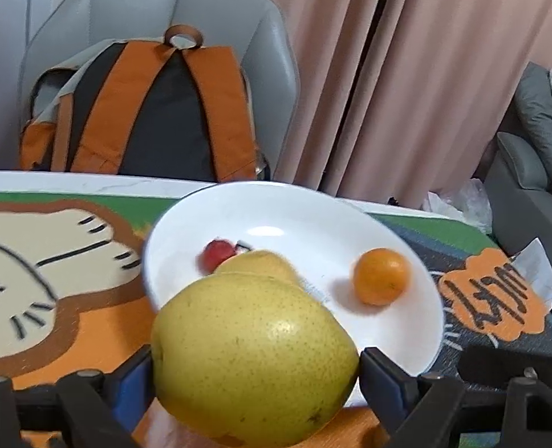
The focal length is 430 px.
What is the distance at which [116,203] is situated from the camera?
351mm

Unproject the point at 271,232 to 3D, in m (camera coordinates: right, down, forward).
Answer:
(-0.003, 0.007, 0.345)

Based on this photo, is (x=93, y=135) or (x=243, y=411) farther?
(x=93, y=135)

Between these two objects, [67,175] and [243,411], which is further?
[67,175]

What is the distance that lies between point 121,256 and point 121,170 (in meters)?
0.280

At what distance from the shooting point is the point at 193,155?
1.928 feet

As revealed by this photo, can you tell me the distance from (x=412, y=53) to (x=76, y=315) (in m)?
1.554

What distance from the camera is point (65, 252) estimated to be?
0.950 ft

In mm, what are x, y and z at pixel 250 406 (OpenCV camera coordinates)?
(-7, 48, 105)

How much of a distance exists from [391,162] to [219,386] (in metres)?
1.791

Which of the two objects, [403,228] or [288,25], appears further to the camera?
[288,25]

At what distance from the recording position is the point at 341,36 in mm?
1399

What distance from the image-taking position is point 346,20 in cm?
136.3

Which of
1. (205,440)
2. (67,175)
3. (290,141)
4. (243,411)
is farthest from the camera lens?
(290,141)

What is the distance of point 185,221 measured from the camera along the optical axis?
29.9cm

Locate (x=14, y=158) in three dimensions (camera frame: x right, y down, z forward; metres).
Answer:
(-0.625, -0.169, 0.874)

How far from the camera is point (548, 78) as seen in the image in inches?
69.12

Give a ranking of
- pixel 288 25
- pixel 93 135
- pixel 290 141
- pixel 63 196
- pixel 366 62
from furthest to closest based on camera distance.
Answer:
1. pixel 290 141
2. pixel 366 62
3. pixel 288 25
4. pixel 93 135
5. pixel 63 196

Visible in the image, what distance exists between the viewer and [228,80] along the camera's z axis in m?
0.622

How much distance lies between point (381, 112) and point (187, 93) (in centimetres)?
115.7

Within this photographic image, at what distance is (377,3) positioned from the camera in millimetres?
1361

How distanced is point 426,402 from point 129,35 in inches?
29.20

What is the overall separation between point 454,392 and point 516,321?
0.341 meters
